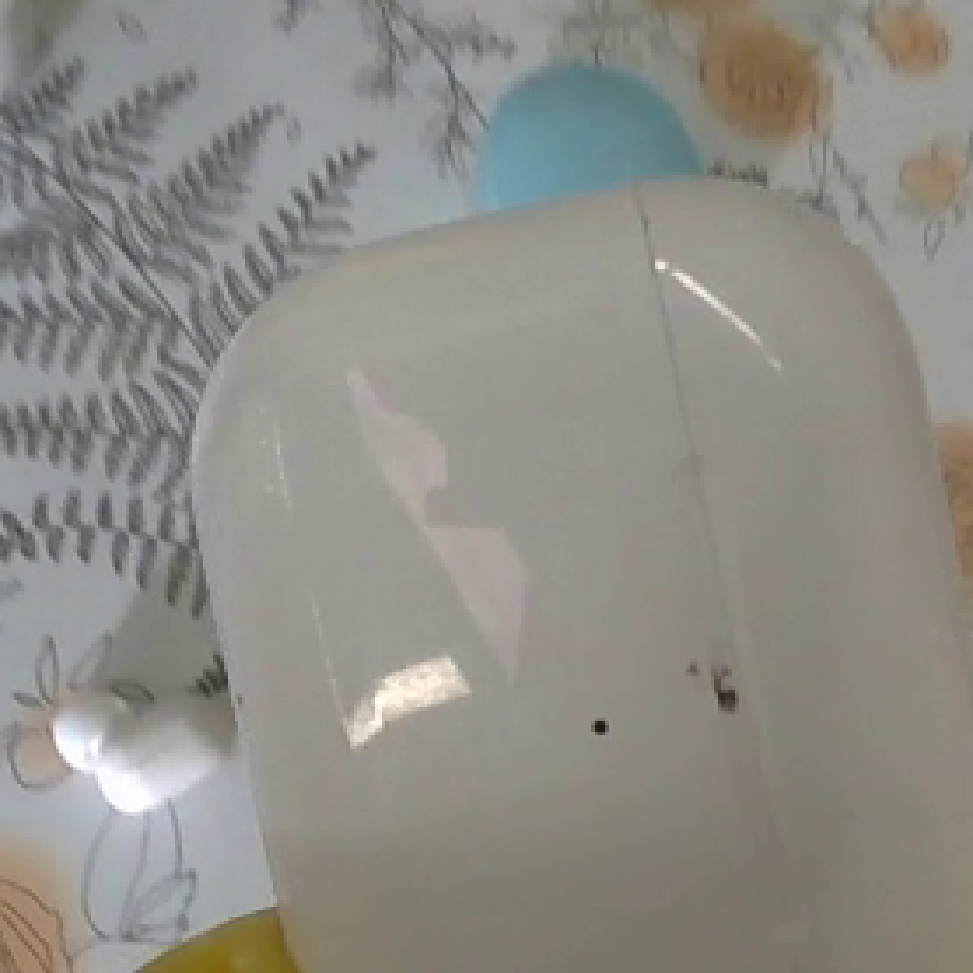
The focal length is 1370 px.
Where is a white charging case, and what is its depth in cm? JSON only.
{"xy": [593, 617], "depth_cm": 7.5}
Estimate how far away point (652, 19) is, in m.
0.299
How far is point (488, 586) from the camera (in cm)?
7.5
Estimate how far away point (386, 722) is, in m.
0.076
